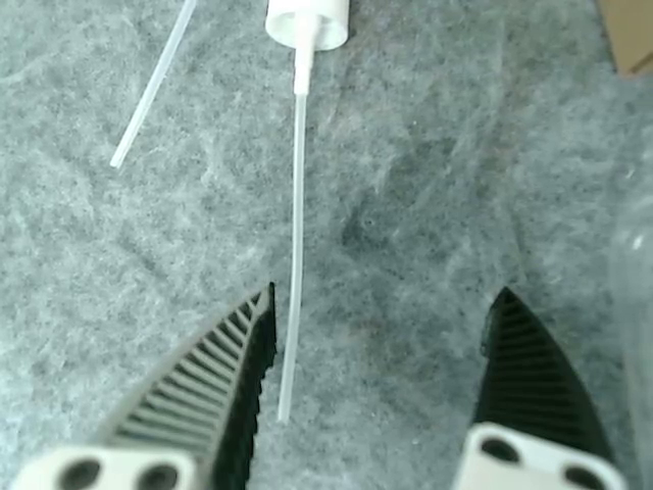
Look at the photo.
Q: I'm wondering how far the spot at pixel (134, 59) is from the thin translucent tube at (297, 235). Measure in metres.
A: Around 0.074 metres.
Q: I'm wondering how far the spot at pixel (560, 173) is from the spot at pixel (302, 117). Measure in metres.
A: Around 0.072 metres.
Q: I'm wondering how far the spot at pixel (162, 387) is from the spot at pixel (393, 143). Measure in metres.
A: Around 0.085 metres.
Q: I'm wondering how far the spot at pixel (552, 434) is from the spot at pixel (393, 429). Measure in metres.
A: Around 0.059 metres.
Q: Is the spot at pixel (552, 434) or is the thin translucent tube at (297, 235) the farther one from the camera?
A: The thin translucent tube at (297, 235).
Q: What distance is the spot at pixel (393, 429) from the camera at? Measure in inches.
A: Around 5.1 inches.
